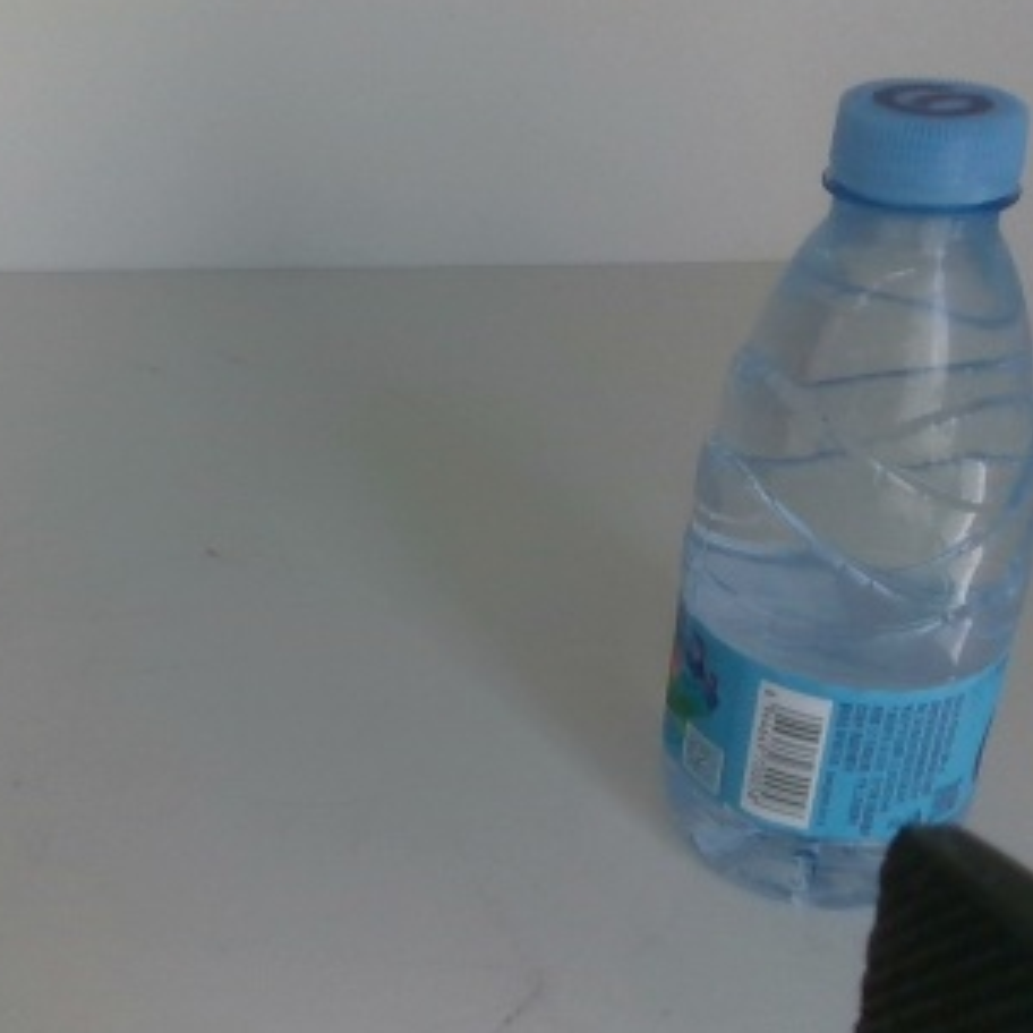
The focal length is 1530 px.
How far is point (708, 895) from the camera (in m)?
0.329
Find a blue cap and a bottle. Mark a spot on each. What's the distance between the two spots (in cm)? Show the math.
Blue cap: pixel (929, 130), depth ≈ 24.6 cm
Bottle: pixel (868, 460), depth ≈ 27.0 cm
Gap in the image plane ≈ 5.2 cm
Depth gap = 27.0 − 24.6 = 2.4 cm
Straight-line distance = √(gap in the image plane² + depth gap²) = √(5.2² + 2.4²) = 5.7 cm
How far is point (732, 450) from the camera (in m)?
0.292
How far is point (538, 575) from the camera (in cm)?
44.1
